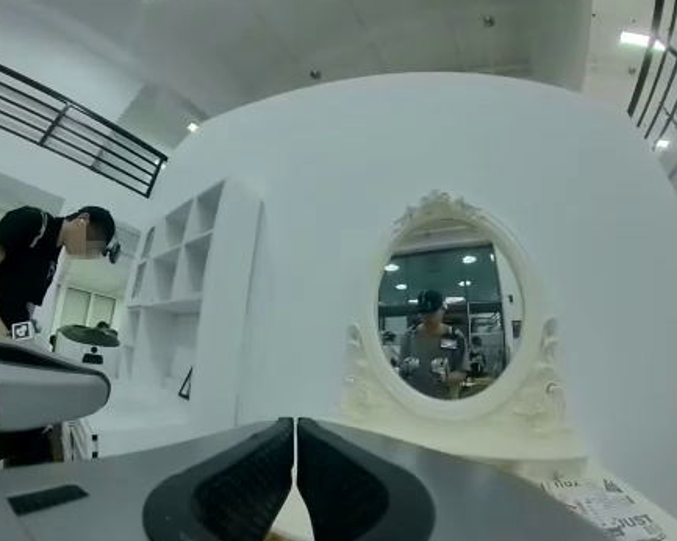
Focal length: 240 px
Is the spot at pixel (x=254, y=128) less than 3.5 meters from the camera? Yep.
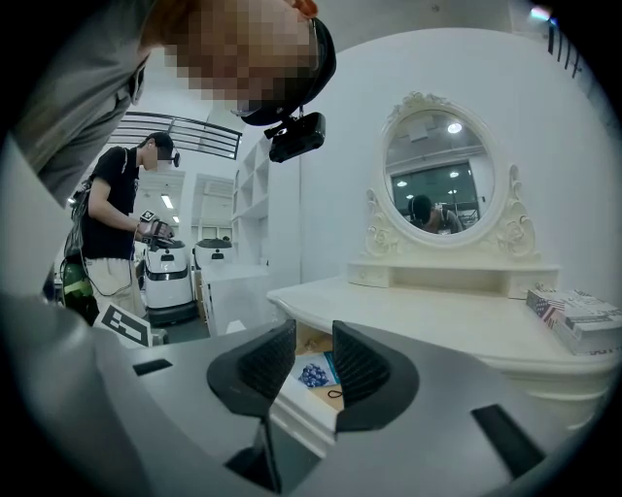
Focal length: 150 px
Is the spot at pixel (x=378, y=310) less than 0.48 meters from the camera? Yep.
